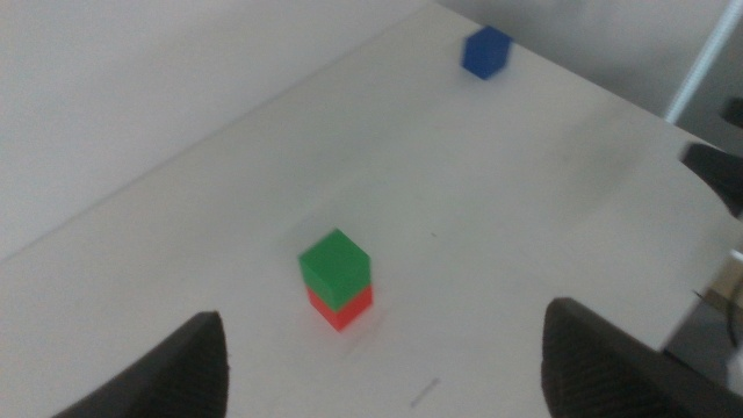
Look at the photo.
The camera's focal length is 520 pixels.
- required jaw opening for the blue cube @ <487, 52> (inches): 2.7
- distance from camera to the blue cube @ <487, 52> (inches): 30.0
